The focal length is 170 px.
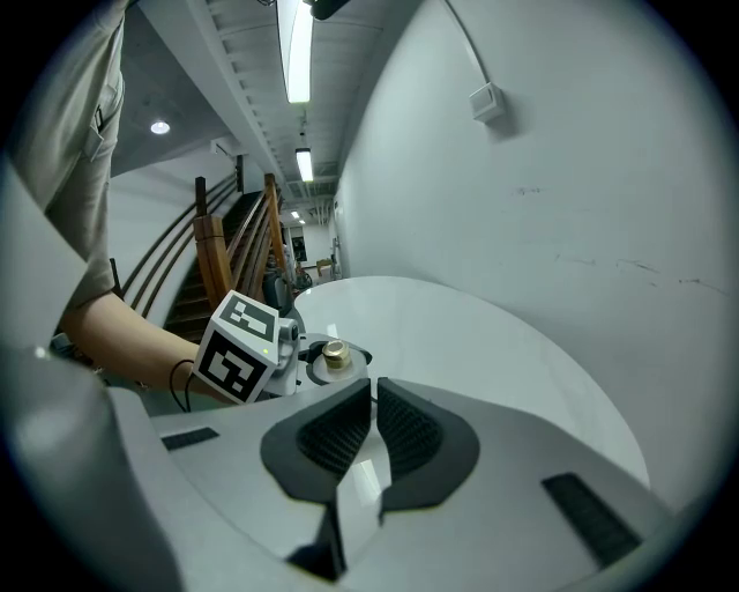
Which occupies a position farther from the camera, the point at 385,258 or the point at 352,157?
the point at 352,157

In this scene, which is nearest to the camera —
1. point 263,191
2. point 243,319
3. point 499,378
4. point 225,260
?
point 243,319

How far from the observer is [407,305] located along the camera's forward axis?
572 mm

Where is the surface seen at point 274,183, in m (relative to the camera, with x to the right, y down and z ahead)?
(-1.715, -1.920, 2.539)

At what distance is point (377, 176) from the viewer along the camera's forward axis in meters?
1.25

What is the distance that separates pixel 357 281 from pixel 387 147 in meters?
0.92

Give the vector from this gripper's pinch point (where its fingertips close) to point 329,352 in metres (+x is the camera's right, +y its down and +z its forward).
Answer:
(-0.044, 0.016, 0.092)

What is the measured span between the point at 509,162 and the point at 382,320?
0.55 m

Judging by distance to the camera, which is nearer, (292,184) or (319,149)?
(319,149)

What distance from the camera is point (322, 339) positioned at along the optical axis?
0.24 m

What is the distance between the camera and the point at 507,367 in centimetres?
25.1

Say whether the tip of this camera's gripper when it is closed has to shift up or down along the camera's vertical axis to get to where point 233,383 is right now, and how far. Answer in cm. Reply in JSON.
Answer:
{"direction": "down", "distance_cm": 2.6}

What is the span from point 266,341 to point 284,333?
42 mm

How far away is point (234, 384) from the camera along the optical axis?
0.12 m

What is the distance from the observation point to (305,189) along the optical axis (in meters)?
3.49

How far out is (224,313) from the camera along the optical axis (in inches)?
5.02

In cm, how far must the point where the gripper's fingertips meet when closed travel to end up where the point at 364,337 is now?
32.3

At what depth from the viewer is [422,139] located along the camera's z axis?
62.6 cm

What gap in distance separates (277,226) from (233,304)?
317.4 cm

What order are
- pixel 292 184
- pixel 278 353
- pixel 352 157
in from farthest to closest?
1. pixel 292 184
2. pixel 352 157
3. pixel 278 353

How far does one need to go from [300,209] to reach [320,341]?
4617 millimetres

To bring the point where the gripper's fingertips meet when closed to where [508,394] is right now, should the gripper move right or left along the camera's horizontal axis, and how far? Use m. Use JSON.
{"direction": "right", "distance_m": 0.209}

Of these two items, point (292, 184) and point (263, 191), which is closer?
point (263, 191)

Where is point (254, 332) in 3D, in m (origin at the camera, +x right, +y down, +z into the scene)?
(-0.106, 0.035, 0.139)

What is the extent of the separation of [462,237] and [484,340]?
386 millimetres

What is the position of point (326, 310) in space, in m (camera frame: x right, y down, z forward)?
(-0.165, 0.061, 0.613)

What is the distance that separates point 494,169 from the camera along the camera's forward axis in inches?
14.50
